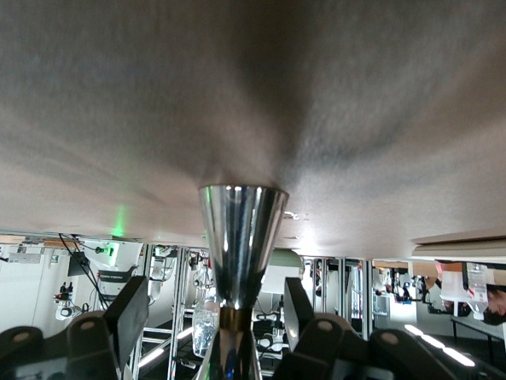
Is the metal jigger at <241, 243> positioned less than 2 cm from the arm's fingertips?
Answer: No
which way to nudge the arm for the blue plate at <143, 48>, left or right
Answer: Not found
